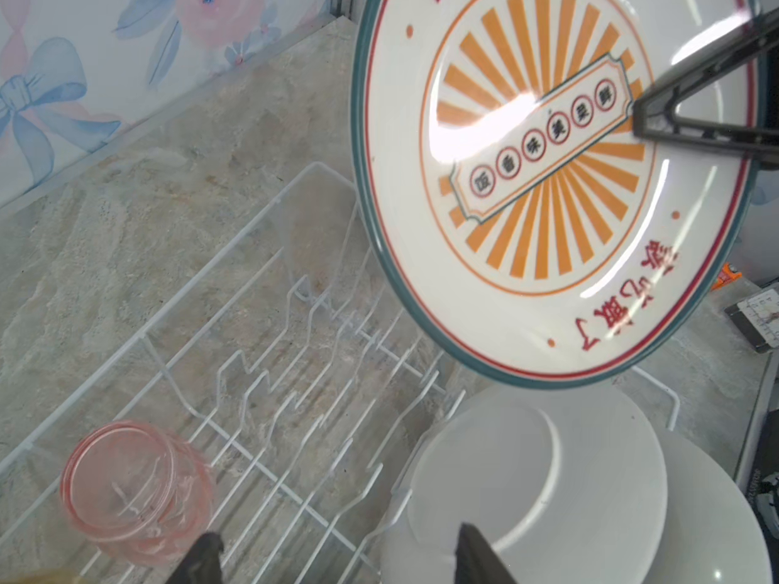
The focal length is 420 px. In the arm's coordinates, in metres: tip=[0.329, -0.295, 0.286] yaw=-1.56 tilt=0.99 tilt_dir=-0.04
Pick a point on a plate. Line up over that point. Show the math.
Plate: pixel (551, 232)
Going straight down, the gripper lands at: (295, 567)
Offset right in the image ≈ 0.107 m
Offset up in the image ≈ 0.123 m
Image right, in the arm's axes = (cos(yaw), sin(yaw)) = (cos(-1.56), sin(-1.56)) = (0.011, -1.000)
Image up, in the arm's axes = (-sin(yaw), cos(yaw)) = (1.000, 0.011)
Move = offset right × image right + offset up × image up = 0.107 × (0.011, -1.000) + 0.123 × (1.000, 0.011) = (0.124, -0.106) m
New position = tip + move = (0.329, -0.295) + (0.124, -0.106) = (0.453, -0.401) m
Distance to move = √(0.124² + (-0.106)²) = 0.163 m
Lined up already (within 0.02 m)? 0.163 ≥ 0.02, so no
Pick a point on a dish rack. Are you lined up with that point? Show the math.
Dish rack: pixel (283, 363)
Going straight down, the gripper lands at: (295, 567)
Offset right in the image ≈ -0.017 m
Offset up in the image ≈ 0.158 m
Image right, in the arm's axes = (cos(yaw), sin(yaw)) = (cos(-1.56), sin(-1.56)) = (0.011, -1.000)
Image up, in the arm's axes = (-sin(yaw), cos(yaw)) = (1.000, 0.011)
Move = offset right × image right + offset up × image up = -0.017 × (0.011, -1.000) + 0.158 × (1.000, 0.011) = (0.158, 0.019) m
New position = tip + move = (0.329, -0.295) + (0.158, 0.019) = (0.487, -0.276) m
Distance to move = √(0.158² + 0.019²) = 0.159 m
Lined up (within 0.02 m)? 0.159 ≥ 0.02, so no
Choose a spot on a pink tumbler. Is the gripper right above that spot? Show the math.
Pink tumbler: pixel (136, 488)
Going straight down, the gripper lands at: (295, 567)
Offset right in the image ≈ -0.094 m
Offset up in the image ≈ 0.036 m
Image right, in the arm's axes = (cos(yaw), sin(yaw)) = (cos(-1.56), sin(-1.56)) = (0.011, -1.000)
Image up, in the arm's axes = (-sin(yaw), cos(yaw)) = (1.000, 0.011)
Move = offset right × image right + offset up × image up = -0.094 × (0.011, -1.000) + 0.036 × (1.000, 0.011) = (0.035, 0.094) m
New position = tip + move = (0.329, -0.295) + (0.035, 0.094) = (0.364, -0.201) m
Distance to move = √(0.035² + 0.094²) = 0.100 m
Lined up (within 0.02 m)? 0.100 ≥ 0.02, so no
